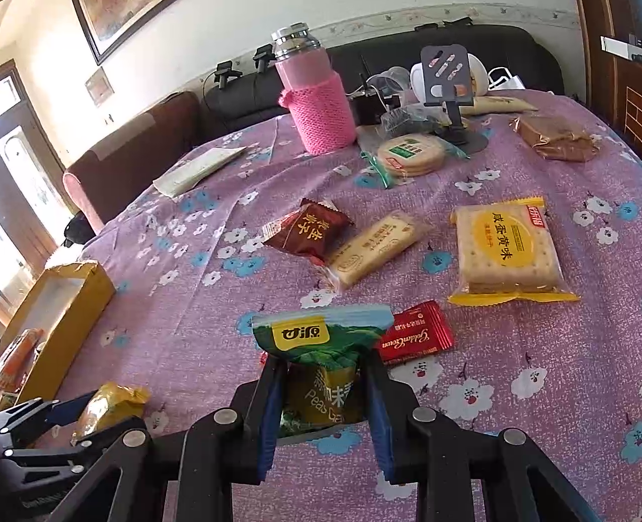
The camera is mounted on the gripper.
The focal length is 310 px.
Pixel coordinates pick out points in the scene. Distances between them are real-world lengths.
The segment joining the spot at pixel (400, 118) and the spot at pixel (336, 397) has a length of three hundred fifty-four millimetres.
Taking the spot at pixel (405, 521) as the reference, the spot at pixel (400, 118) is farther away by two hundred fifty-six millimetres.
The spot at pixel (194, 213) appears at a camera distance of three hundred ninety-one millimetres.
